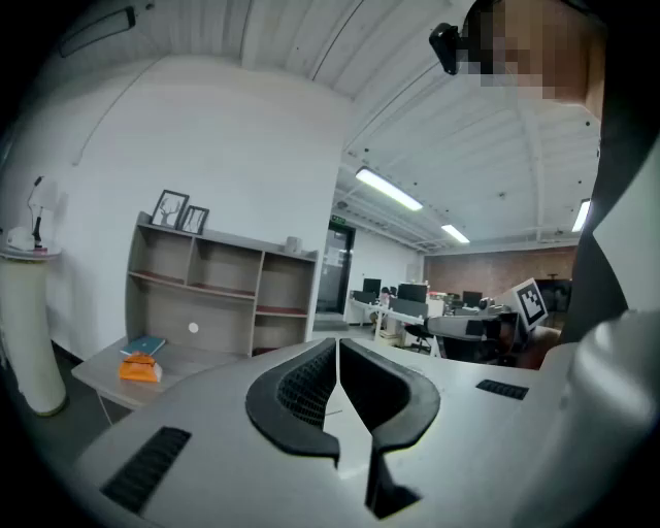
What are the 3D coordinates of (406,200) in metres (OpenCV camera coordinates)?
(1.016, -0.879, 1.960)

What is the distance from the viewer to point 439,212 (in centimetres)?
272.9

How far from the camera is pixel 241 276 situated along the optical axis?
0.712 meters

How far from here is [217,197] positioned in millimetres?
655

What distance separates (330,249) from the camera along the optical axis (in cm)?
358.3

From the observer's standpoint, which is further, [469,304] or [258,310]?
[469,304]

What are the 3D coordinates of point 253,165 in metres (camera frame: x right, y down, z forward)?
(-0.450, -0.553, 0.734)

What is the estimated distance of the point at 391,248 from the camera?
4292 millimetres

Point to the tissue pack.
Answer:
(140,368)

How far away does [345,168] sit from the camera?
1.989 metres

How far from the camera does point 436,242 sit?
395.8 centimetres

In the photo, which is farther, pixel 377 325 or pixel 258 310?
pixel 377 325

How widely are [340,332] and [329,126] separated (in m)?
3.444

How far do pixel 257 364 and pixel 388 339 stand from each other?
3.305m

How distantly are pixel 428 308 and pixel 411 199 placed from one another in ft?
5.190

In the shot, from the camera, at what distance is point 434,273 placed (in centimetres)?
440.0

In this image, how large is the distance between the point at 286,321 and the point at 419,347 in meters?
2.723

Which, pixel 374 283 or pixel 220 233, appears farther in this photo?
pixel 374 283
